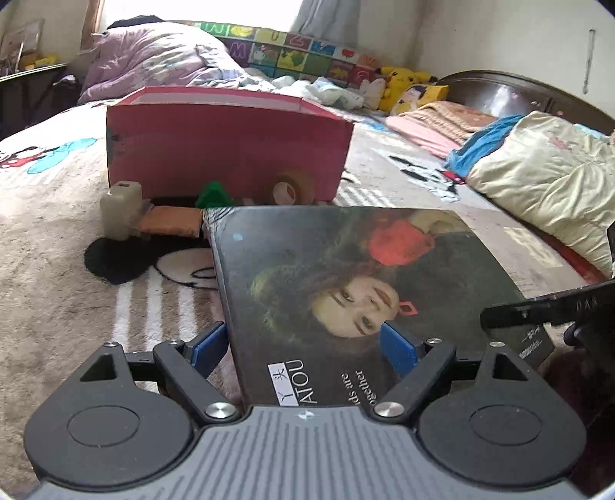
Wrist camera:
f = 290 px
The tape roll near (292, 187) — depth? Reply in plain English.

Maybe 28.8cm.

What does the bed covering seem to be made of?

Soft, fleecy fabric

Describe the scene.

A gripper with dark pads and blue parts is close to a dark, book-like item with a woman's face on its cover, lying on a patterned blanket on a bed. Behind it are a reddish-pink box and a few small items, including a white cube and a roll of tape. Pillows, folded fabrics and yellow plush toys are further back.

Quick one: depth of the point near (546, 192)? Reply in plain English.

About 48.7cm from the camera.

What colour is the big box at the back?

Reddish pink

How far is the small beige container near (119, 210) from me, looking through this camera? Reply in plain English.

Close to 20.1cm.

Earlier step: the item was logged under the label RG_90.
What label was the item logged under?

RG_90

